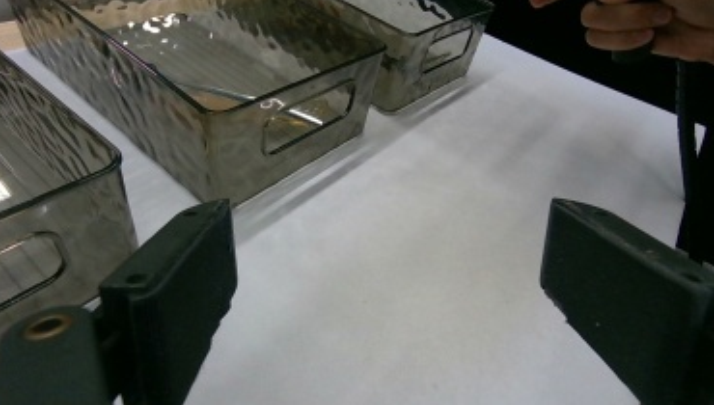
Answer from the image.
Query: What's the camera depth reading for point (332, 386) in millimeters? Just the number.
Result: 200
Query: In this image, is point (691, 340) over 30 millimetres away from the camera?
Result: Yes.
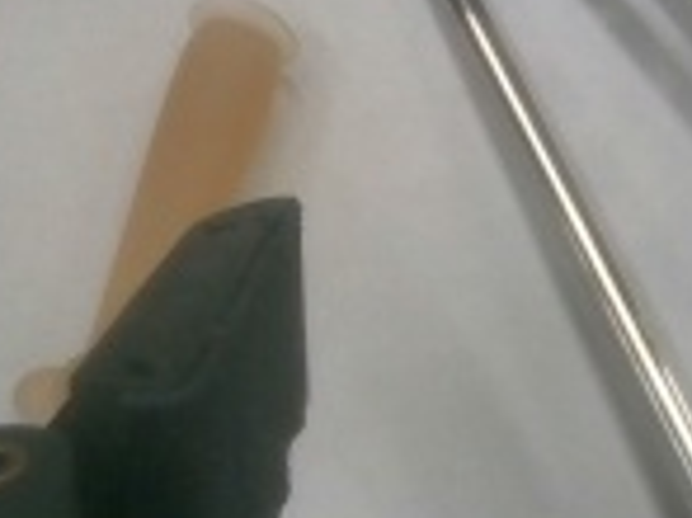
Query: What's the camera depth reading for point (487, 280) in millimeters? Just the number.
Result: 179
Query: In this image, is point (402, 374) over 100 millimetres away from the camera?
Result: Yes.
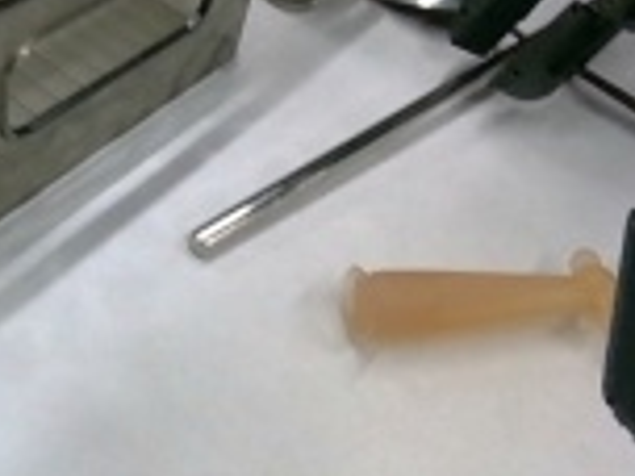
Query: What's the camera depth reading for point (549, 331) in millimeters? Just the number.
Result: 272
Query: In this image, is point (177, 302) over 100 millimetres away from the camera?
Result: Yes.
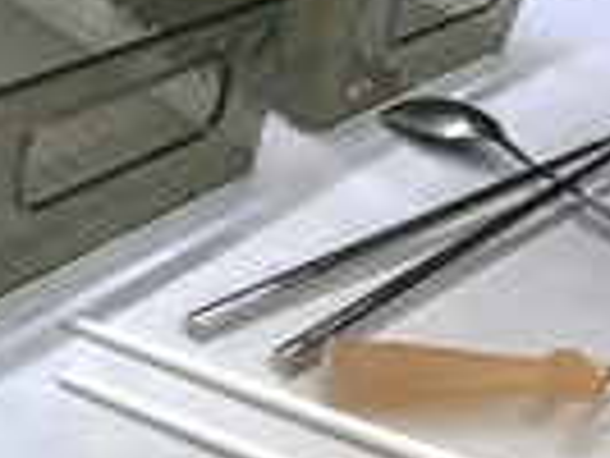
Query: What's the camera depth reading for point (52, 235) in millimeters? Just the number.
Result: 293
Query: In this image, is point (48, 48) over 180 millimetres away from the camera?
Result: Yes.
